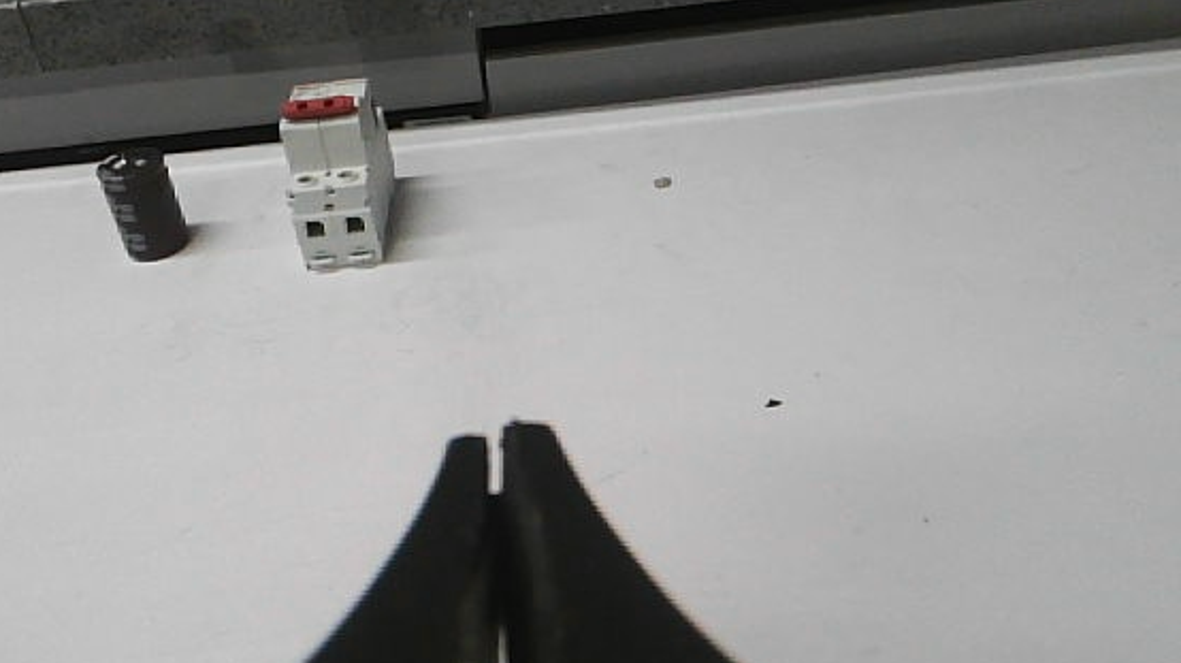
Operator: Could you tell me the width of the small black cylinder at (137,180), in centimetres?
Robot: 2.8 cm.
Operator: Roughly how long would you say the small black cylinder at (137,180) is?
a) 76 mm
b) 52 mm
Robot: b
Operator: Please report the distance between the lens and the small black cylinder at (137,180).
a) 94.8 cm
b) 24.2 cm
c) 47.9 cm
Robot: c
